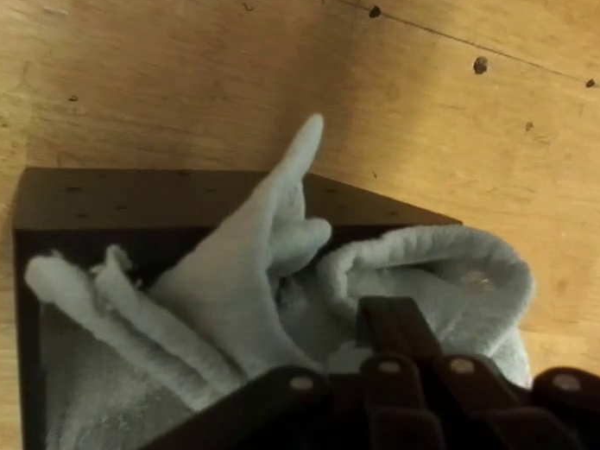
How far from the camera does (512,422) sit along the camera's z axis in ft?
0.331

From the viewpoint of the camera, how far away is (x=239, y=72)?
0.997ft

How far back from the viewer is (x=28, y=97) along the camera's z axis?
0.271 meters

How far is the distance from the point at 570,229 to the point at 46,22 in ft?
1.041

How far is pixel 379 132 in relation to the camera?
33.8cm

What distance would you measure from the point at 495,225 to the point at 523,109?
0.067m

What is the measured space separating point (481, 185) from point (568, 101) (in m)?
0.073

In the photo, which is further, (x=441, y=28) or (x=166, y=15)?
(x=441, y=28)

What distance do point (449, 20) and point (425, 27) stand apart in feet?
0.050

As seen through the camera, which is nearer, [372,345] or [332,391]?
[332,391]

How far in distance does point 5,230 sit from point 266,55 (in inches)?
5.71

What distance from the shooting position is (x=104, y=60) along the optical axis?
0.280m

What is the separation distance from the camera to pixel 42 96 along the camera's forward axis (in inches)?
10.76

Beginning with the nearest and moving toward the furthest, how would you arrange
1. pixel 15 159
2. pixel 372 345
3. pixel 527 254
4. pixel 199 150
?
1. pixel 372 345
2. pixel 15 159
3. pixel 199 150
4. pixel 527 254

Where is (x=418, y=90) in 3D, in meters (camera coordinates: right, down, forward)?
(0.062, -0.071, 0.341)

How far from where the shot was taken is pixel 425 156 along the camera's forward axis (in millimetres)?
351

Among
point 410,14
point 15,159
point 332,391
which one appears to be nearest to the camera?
point 332,391

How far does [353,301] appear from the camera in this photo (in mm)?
188

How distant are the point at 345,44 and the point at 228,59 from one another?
0.061 metres

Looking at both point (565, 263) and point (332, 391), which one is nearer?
point (332, 391)

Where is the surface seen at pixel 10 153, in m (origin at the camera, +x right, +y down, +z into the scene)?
(-0.126, -0.031, 0.273)

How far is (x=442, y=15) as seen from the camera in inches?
13.30

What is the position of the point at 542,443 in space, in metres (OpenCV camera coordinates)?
(0.036, 0.033, 0.095)
